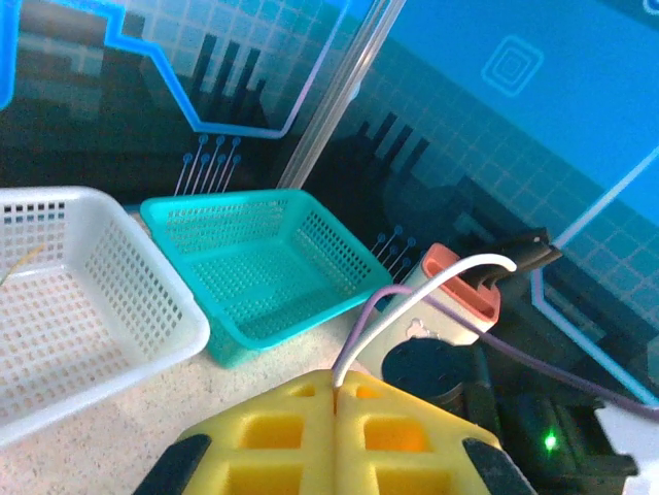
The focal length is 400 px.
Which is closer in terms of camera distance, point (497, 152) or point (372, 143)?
point (497, 152)

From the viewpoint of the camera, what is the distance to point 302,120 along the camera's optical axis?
0.834m

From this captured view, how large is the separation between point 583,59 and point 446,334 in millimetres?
450

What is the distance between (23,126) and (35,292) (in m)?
0.204

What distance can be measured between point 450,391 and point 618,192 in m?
0.518

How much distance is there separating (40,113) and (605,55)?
763mm

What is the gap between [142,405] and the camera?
435mm

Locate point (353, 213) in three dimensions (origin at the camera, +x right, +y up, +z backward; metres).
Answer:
(0.052, 0.071, -0.868)

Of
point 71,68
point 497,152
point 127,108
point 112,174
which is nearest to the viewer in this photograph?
point 71,68

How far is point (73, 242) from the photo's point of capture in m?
0.498

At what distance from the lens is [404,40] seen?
73.7cm

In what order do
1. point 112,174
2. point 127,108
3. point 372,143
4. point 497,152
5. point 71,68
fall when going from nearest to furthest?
1. point 71,68
2. point 127,108
3. point 112,174
4. point 497,152
5. point 372,143

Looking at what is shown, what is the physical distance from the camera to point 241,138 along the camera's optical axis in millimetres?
752

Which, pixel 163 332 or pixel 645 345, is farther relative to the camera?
pixel 645 345

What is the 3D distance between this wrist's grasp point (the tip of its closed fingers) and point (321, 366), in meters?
0.534

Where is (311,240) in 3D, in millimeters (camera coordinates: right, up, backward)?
(-35, 12, -775)

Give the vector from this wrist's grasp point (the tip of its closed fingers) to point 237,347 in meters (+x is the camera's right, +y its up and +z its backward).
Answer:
(-0.107, -0.080, -0.366)

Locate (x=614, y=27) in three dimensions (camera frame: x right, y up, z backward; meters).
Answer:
(0.399, 0.307, -0.556)

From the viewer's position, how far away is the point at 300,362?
0.592 meters

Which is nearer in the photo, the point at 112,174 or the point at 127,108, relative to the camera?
the point at 127,108

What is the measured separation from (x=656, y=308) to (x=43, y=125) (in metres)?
0.878

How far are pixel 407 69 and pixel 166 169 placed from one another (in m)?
0.473

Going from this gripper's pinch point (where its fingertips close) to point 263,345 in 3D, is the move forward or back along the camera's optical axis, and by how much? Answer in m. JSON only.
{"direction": "forward", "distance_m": 0.349}

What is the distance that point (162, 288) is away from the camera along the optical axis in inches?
17.73

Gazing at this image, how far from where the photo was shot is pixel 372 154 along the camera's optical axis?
0.819 metres

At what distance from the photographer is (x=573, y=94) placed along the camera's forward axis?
1.959 ft

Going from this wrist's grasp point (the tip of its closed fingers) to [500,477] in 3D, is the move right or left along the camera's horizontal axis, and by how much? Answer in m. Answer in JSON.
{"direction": "right", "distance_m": 0.022}
